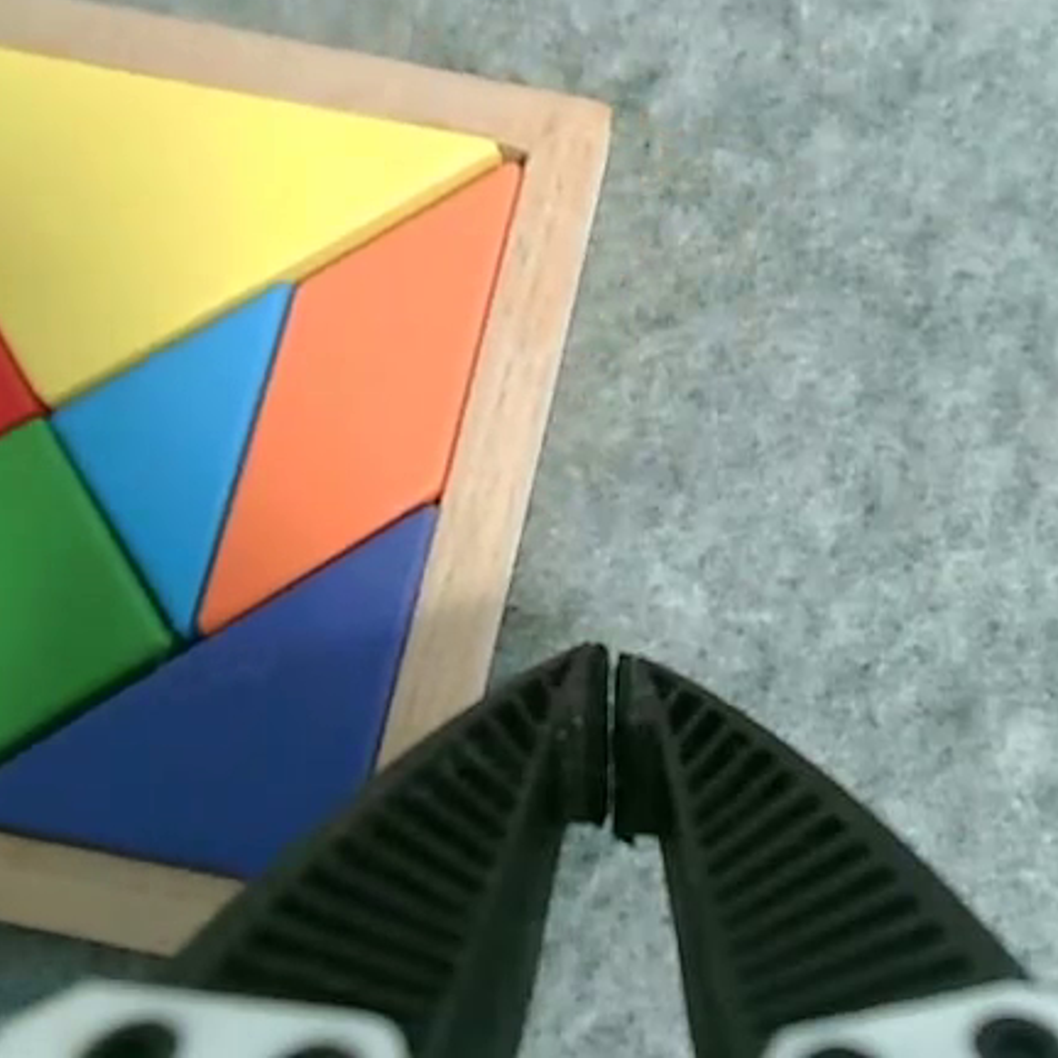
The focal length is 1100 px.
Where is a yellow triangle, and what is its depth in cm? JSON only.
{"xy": [111, 206], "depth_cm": 14.9}
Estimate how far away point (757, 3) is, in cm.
17.4
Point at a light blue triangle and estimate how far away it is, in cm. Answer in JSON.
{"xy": [155, 439], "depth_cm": 14.1}
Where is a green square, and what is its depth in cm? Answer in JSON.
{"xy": [13, 611], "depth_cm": 13.4}
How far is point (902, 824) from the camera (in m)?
0.14
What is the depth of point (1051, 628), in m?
0.15
